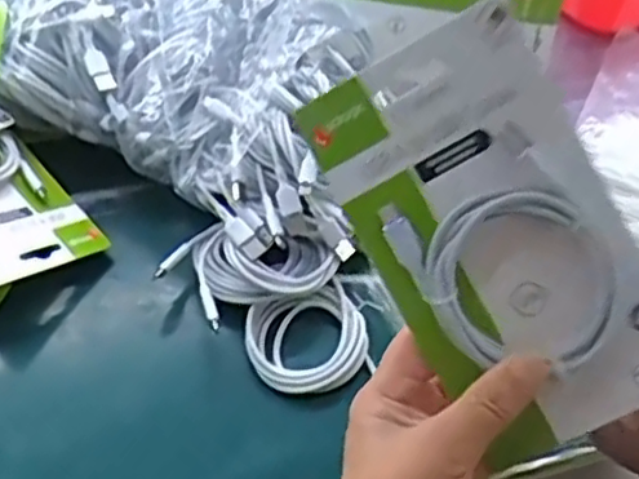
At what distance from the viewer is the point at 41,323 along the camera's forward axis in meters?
0.611

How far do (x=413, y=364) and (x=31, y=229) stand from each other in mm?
325

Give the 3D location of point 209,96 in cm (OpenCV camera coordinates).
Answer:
(-8.0, -10.5, 62.4)

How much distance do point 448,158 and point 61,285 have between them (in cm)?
35.6

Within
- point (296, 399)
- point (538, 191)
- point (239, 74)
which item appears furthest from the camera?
point (239, 74)

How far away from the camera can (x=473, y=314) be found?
1.174ft

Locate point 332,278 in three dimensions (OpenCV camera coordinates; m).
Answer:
(0.009, 0.027, 0.588)

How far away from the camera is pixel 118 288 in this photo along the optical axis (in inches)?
23.51

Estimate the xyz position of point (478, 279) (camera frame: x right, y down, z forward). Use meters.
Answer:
(0.068, 0.017, 0.358)

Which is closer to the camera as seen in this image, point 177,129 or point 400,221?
point 400,221

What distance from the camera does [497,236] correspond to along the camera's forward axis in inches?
13.74

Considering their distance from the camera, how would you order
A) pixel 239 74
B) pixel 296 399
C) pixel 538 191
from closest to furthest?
pixel 538 191 < pixel 296 399 < pixel 239 74

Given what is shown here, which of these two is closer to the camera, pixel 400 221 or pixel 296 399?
pixel 400 221

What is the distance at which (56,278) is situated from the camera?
60.4 centimetres

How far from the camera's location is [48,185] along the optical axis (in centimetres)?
61.6

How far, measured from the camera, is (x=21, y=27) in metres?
0.610

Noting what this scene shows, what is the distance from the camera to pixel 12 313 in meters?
0.600

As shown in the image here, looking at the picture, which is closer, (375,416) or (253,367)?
(375,416)

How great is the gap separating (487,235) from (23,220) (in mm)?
356

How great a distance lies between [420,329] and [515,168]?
0.082m

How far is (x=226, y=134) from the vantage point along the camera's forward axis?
1.944ft

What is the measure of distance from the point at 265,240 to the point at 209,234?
0.051 metres

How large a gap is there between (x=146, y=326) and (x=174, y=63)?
0.596 ft
